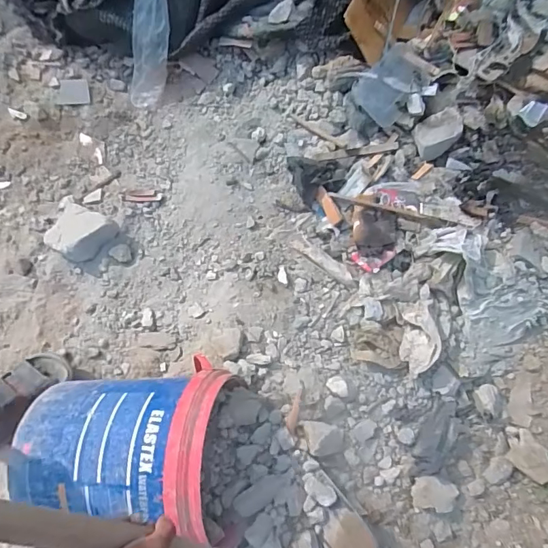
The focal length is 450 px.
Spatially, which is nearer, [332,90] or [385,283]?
[385,283]

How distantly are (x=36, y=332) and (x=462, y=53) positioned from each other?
125.0 cm

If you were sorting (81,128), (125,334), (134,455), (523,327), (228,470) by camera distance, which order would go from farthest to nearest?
(81,128), (125,334), (523,327), (228,470), (134,455)

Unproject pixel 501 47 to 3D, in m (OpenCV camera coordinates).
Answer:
(0.528, -0.525, 1.048)

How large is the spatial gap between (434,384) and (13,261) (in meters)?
1.086

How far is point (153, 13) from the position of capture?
1185 mm

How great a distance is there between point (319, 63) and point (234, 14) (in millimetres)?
263

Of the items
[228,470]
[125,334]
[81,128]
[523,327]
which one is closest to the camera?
[228,470]

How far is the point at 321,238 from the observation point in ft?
3.522

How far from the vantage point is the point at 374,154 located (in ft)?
3.525

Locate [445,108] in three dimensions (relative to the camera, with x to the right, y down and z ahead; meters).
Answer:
(0.408, -0.393, 1.072)

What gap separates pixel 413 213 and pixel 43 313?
951mm

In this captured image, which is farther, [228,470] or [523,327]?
[523,327]

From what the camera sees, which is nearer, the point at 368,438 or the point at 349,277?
the point at 368,438

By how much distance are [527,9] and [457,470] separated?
1072 millimetres

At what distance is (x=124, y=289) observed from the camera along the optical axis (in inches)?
45.17

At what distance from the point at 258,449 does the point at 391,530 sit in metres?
0.314

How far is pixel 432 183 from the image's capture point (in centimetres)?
104.4

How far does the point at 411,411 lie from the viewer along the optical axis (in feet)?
3.057

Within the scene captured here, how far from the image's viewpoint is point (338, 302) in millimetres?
1019

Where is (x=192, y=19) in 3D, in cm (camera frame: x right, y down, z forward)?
(-22.9, -71.7, 127.1)

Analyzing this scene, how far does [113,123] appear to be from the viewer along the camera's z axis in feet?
4.278

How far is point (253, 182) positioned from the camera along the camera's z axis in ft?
3.809
